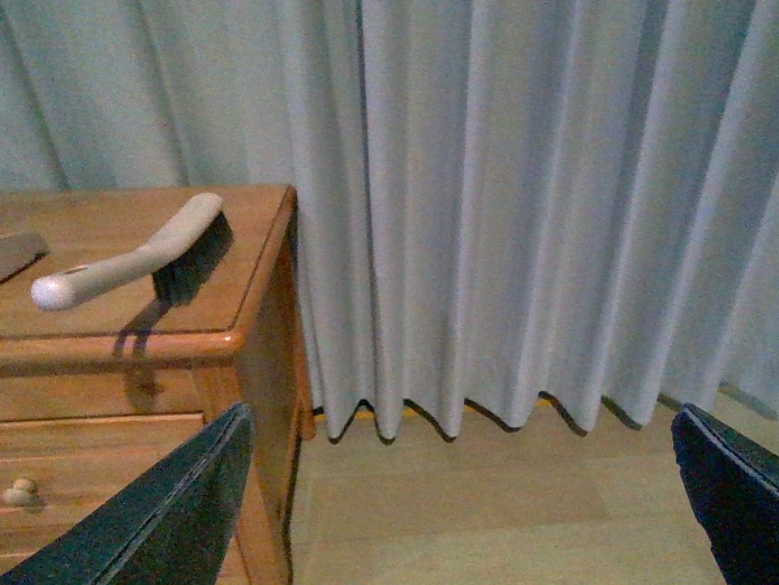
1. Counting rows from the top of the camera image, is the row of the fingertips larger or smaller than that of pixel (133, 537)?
Smaller
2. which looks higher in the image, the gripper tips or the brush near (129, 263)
The brush near (129, 263)
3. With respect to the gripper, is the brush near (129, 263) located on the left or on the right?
Left
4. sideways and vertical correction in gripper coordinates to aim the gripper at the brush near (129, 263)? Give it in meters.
Left by 0.236 m and down by 0.105 m
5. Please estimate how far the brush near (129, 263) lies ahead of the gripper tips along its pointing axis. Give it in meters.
0.293 m
